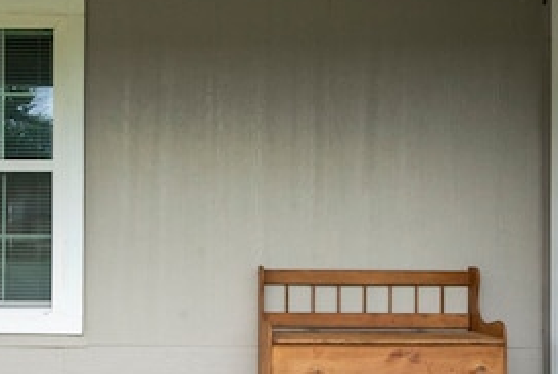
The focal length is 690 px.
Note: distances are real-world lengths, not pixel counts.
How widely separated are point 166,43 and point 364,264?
141 centimetres

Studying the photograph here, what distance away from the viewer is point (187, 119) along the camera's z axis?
10.7 ft

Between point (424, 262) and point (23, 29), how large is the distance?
2.21 meters

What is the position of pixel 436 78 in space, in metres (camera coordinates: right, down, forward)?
(0.73, -0.51, 3.46)

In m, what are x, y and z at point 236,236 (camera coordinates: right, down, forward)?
(-0.21, 0.23, 3.29)

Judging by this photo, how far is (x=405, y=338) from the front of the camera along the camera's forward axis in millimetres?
3022

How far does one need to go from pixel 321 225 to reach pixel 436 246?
56 cm

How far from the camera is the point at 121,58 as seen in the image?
324 centimetres

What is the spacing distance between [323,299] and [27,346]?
1.42m

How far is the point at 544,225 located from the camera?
11.4ft

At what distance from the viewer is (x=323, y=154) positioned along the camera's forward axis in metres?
3.36

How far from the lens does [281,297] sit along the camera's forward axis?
10.8 feet

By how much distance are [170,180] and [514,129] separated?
1.65 meters

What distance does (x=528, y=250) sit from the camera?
348 centimetres

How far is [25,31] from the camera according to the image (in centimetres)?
321

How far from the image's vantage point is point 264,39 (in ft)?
11.0

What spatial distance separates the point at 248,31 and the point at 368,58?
1.93ft

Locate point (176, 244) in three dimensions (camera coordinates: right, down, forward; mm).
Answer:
(-489, 271, 3247)
